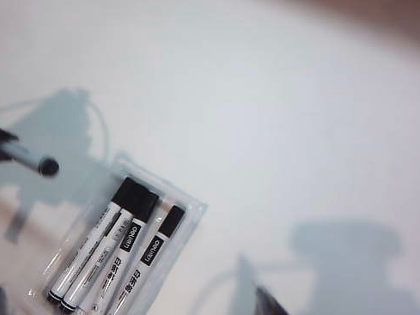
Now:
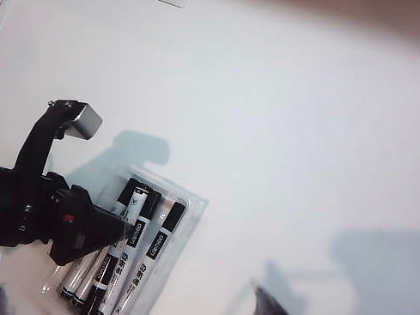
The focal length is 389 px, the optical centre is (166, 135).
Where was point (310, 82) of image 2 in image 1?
[322, 87]
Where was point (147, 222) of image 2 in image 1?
[142, 226]
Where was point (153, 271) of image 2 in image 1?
[148, 278]
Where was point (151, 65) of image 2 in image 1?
[154, 56]
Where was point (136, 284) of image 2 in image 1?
[128, 291]
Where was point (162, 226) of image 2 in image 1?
[159, 230]
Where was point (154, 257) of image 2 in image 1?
[148, 263]
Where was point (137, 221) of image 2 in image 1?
[132, 223]
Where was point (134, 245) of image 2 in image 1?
[128, 250]
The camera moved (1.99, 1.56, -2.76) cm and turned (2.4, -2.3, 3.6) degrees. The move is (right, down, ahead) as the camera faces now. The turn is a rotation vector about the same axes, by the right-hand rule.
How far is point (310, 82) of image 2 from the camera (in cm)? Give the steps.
In image 1: (322, 87)
Lens distortion: small
With the camera's turn undone = (322, 87) rotated by (-2.4, 2.3, -3.6) degrees = (337, 92)
Parallax in x = 337 − 310 = 27 px
Pixels from centre = 337 − 166 = 171 px
Depth = (focal length × move right − pixels from centre × move ahead) ÷ parallax = (389 × 1.99 − 171 × (-2.76)) ÷ 27 = (774.11 − (-471.96)) ÷ 27 = 1246.07 ÷ 27 = 46.2 cm
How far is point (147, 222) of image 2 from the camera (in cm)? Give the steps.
In image 1: (142, 226)
Lens distortion: small
With the camera's turn undone = (142, 226) rotated by (-2.4, 2.3, -3.6) degrees = (164, 244)
Parallax in y = 244 − 222 = 22 px
Pixels from centre = 244 − 135 = 109 px
Depth = (focal length × move down − pixels from centre × move ahead) ÷ parallax = (389 × 1.56 − 109 × (-2.76)) ÷ 22 = (606.84 − (-300.84)) ÷ 22 = 907.68 ÷ 22 = 41.3 cm
